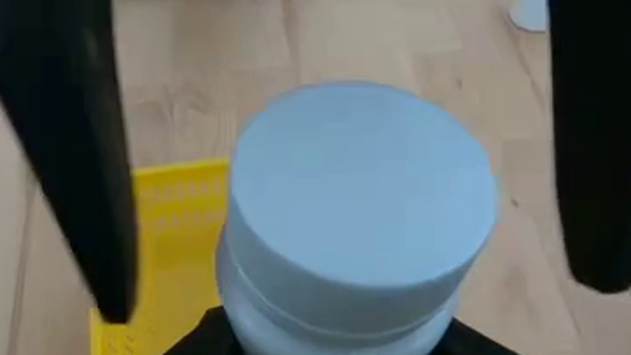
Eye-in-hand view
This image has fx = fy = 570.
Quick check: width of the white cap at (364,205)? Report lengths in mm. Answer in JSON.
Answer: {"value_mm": 33}
